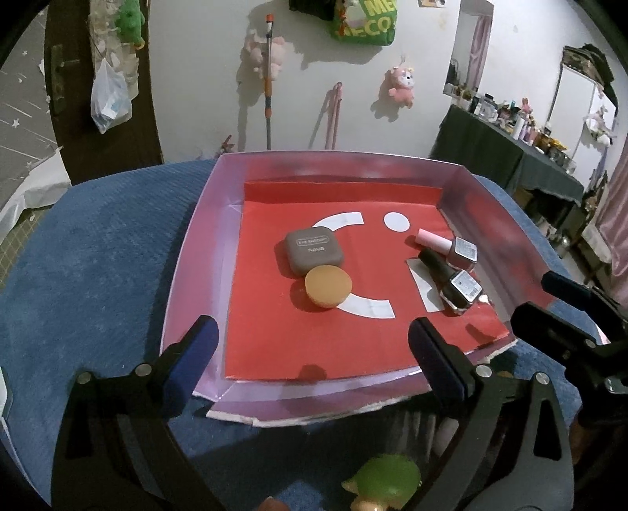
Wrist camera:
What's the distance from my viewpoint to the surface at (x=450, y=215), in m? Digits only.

0.305

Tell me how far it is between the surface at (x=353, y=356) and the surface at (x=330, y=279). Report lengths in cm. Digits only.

6.4

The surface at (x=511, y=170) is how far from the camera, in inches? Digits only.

32.9

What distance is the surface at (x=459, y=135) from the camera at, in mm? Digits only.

1178

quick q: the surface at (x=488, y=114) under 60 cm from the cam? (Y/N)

N

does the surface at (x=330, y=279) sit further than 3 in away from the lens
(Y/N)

Y

